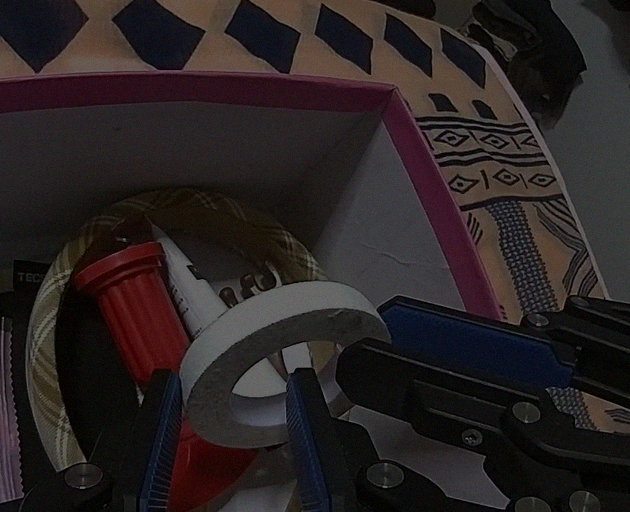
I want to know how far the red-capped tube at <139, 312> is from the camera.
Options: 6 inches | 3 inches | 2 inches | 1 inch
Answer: 6 inches
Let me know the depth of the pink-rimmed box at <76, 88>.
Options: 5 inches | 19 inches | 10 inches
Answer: 5 inches
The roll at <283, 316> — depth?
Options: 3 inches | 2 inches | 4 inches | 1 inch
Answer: 4 inches
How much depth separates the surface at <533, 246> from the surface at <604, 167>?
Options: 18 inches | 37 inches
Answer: 37 inches
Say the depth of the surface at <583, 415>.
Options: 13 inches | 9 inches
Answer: 13 inches
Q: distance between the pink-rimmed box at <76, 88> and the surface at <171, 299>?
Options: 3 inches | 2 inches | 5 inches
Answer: 3 inches
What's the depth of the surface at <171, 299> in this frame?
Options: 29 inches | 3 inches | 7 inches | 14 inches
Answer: 7 inches
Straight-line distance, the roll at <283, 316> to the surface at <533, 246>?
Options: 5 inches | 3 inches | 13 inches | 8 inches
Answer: 13 inches
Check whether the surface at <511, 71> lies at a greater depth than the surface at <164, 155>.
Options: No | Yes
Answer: Yes
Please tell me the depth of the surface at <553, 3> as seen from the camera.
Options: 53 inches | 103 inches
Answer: 53 inches
